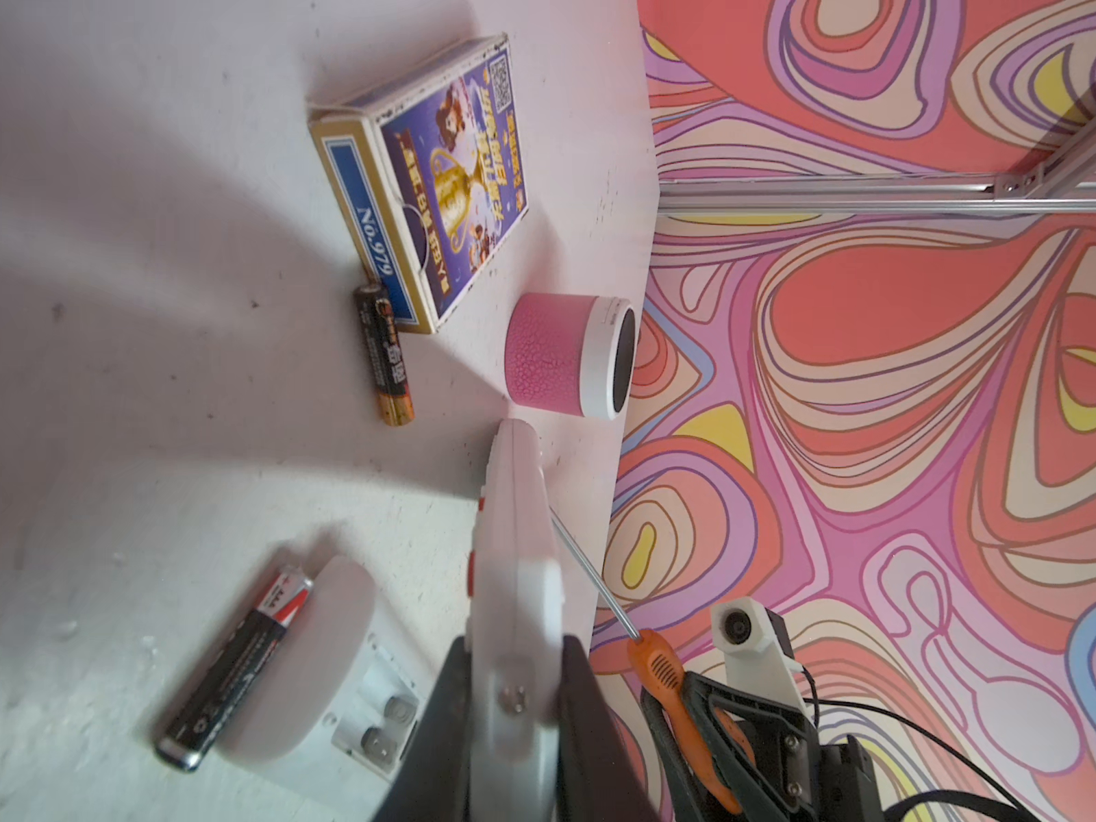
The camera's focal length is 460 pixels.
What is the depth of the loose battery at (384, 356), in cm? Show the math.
True span ≈ 4.4 cm
Edge pixels: (368, 283), (400, 425)
Span in the image = √((400 − 368)² + (425 − 283)²) = 146 px
Distance from the camera = focal length × true span ÷ span in the image = 460 × 4.4 ÷ 146 = 13.9 cm
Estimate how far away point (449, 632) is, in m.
0.226
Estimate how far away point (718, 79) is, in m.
0.518
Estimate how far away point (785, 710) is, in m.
0.246
